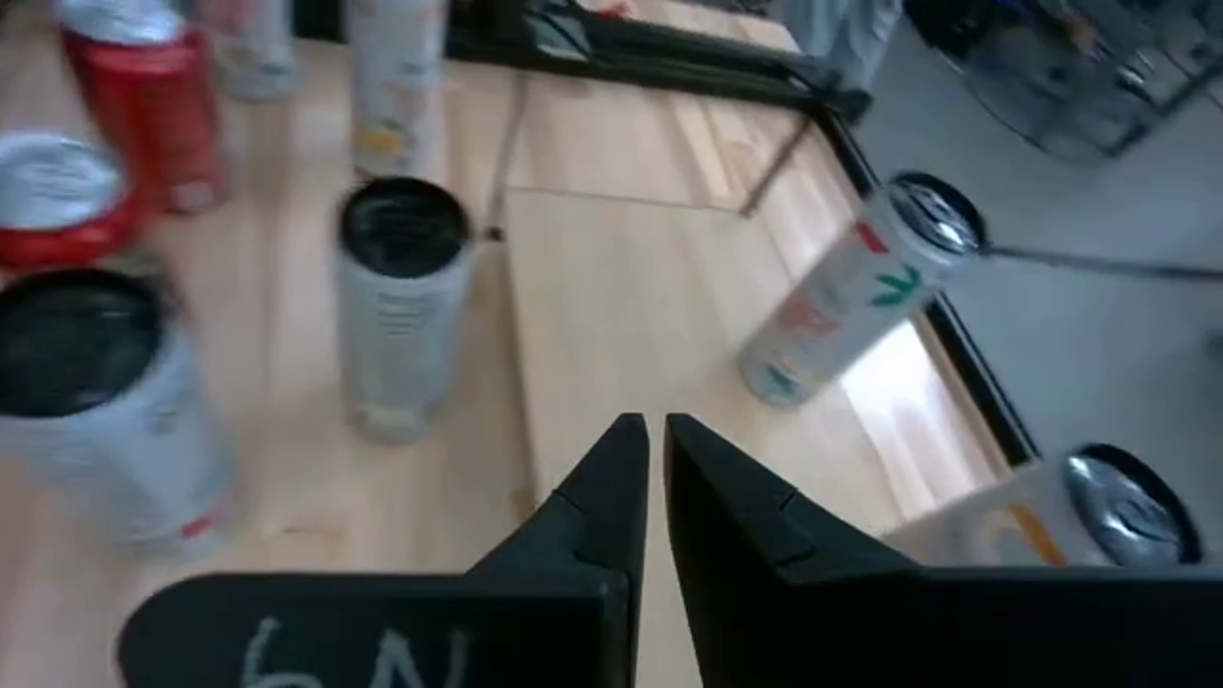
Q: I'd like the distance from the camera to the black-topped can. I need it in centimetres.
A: 25 cm
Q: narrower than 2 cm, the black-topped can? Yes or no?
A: No
